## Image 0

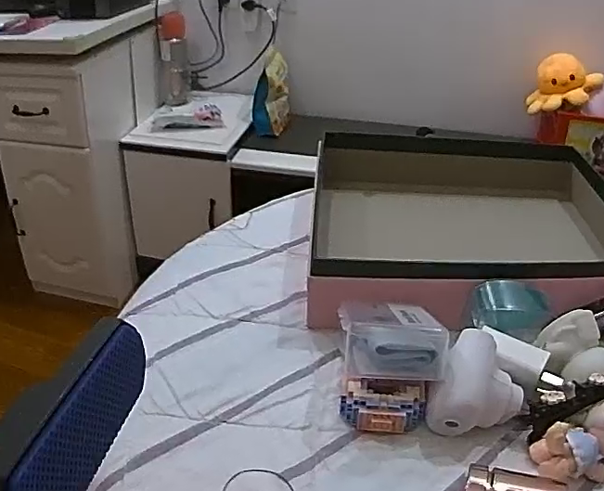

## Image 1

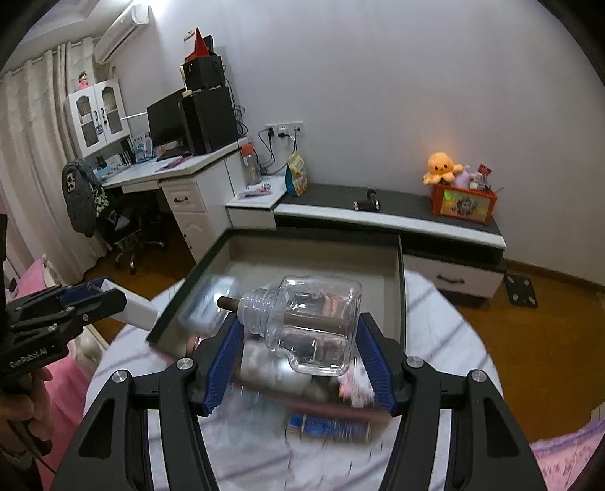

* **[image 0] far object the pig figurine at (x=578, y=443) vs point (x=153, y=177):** point (x=153, y=177)
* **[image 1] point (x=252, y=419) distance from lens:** 191 mm
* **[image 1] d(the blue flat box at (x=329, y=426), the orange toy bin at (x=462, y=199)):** 1112 mm
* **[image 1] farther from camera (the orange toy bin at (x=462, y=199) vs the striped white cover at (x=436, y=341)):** the orange toy bin
